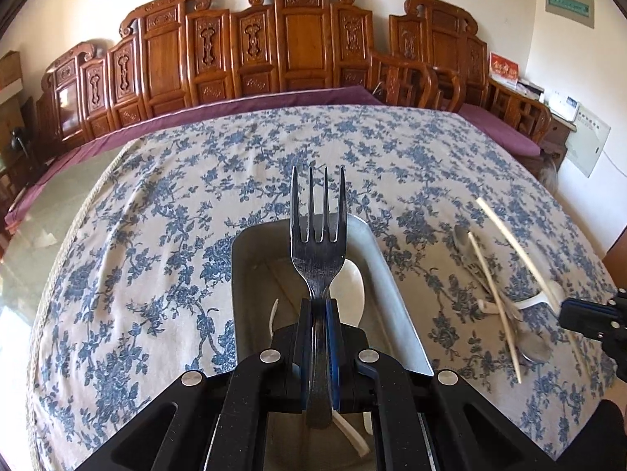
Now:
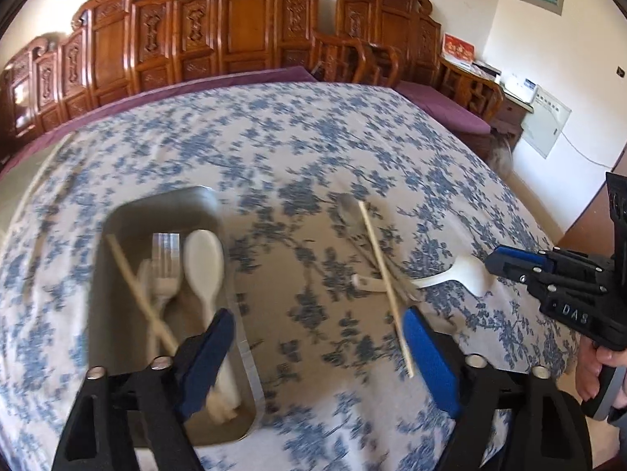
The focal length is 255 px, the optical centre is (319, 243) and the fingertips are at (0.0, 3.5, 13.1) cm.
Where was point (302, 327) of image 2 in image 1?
[441, 346]
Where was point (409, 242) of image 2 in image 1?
[507, 270]
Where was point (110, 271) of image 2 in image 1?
[242, 298]
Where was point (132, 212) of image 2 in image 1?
[263, 234]
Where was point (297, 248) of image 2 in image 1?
[426, 275]
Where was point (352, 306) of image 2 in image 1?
[475, 326]
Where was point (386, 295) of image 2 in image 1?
[499, 316]
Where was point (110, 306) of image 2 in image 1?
[247, 338]
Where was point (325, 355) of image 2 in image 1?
[460, 369]
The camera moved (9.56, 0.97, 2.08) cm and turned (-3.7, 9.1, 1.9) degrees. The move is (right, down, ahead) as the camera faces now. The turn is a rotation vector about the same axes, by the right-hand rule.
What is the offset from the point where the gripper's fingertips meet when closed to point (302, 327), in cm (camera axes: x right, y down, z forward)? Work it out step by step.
Same point in image 1: (441, 346)
Lens distortion: too large to triangulate
Depth by eye ~ 20.2 cm
Right of the camera ~ -1.3 cm
Down from the camera ~ 6.9 cm
From the fingertips = (right, down, depth) - fingertips = (-1.3, 6.9, 20.2) - (0.0, 3.5, 13.1) = (-1.3, 3.4, 7.1) cm
Would the fingertips close on that exact spot? no
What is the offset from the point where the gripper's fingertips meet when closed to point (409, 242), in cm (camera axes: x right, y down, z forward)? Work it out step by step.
Same point in image 1: (507, 270)
Lens distortion: too large to triangulate
Depth by eye ~ 27.4 cm
Right of the camera ~ 10.1 cm
Down from the camera ~ 0.0 cm
From the fingertips = (right, down, depth) - fingertips = (10.1, 0.0, 27.4) - (0.0, 3.5, 13.1) = (10.1, -3.5, 14.3) cm
Would the fingertips close on that exact spot? no
